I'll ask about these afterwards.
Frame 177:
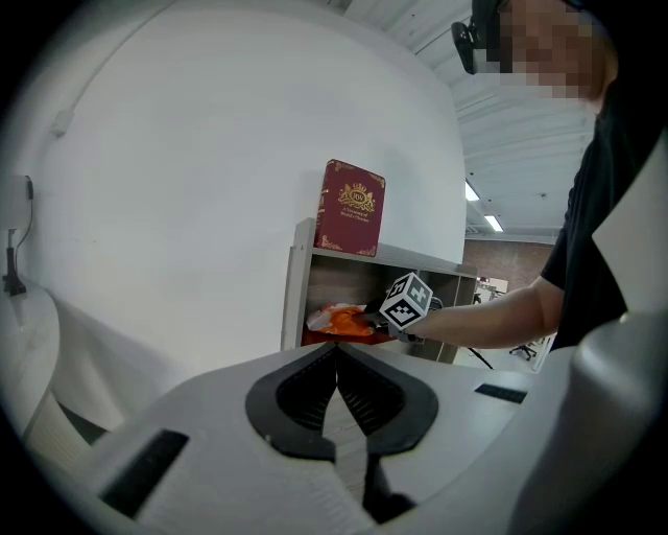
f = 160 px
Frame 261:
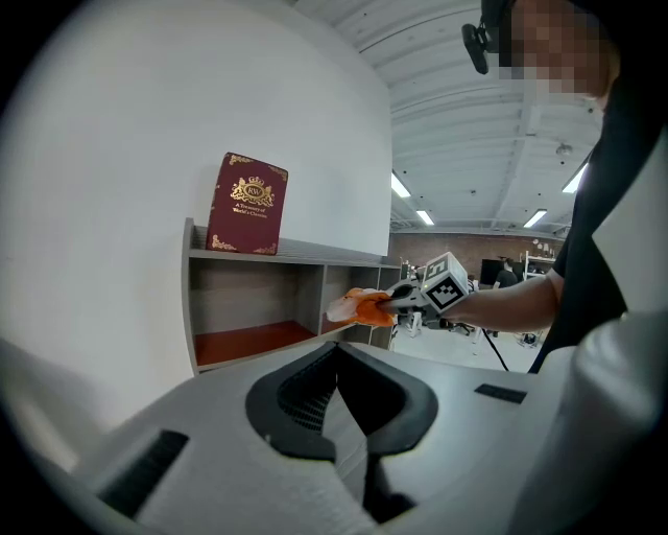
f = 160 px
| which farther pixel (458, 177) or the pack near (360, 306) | Pixel (458, 177) |
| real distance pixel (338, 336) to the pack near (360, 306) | 44.5 centimeters |
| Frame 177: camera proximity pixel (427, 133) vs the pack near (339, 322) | The pack near (339, 322) |
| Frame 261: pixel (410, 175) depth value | 250.2 centimeters |
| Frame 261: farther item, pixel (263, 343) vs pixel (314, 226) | Pixel (314, 226) |
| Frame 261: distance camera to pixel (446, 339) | 245.2 centimeters |
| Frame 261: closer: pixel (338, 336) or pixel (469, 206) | Pixel (338, 336) |
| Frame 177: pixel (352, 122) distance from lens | 41.2 centimeters |
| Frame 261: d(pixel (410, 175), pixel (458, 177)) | 88.3 centimeters |
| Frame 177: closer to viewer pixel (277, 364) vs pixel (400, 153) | Pixel (277, 364) |
